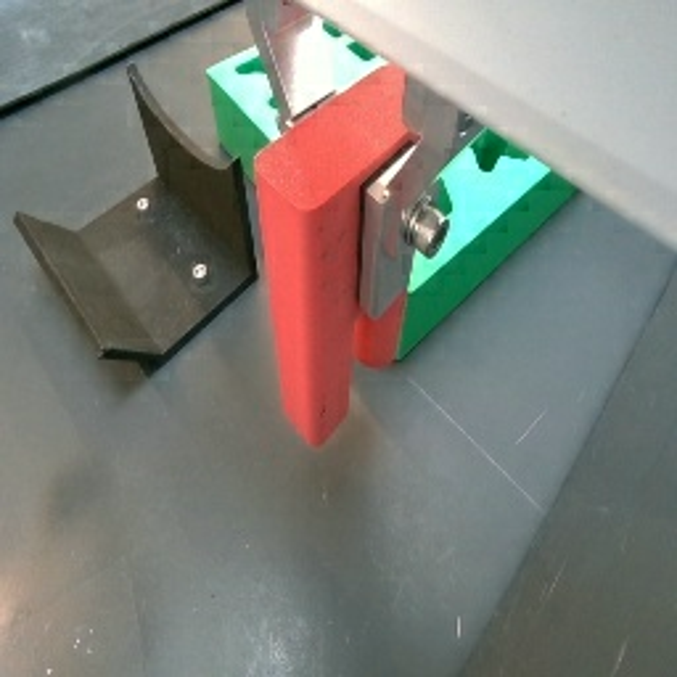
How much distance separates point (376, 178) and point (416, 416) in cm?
14.5

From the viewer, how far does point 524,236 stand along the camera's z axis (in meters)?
0.30

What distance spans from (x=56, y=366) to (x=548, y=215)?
356 mm

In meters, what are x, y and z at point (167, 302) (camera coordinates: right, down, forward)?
(-0.108, -0.018, 0.274)

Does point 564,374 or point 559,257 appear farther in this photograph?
point 559,257

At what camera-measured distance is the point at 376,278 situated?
0.14 m

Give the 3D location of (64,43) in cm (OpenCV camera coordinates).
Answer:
(-26.3, -21.9, 40.5)

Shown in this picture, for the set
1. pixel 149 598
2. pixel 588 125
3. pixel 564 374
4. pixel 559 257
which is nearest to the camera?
pixel 588 125

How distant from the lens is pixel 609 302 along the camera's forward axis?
0.930 ft

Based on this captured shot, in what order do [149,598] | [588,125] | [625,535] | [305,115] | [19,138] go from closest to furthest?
[588,125], [305,115], [625,535], [149,598], [19,138]

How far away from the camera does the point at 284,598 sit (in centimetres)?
19.9

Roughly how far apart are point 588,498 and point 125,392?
25.9cm

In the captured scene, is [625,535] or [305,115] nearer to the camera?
[305,115]

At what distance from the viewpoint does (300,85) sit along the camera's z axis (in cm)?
13.5

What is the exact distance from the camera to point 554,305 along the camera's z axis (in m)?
0.28

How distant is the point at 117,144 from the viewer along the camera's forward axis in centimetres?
36.6

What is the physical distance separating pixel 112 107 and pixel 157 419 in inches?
10.84

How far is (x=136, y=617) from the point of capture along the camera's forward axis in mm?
195

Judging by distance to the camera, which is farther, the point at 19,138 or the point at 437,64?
the point at 19,138

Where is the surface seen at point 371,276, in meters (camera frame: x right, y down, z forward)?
(0.013, -0.015, 0.136)

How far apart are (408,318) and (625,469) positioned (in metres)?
0.12

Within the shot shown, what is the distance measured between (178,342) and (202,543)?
9.7 cm

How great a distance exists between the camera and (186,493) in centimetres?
22.3
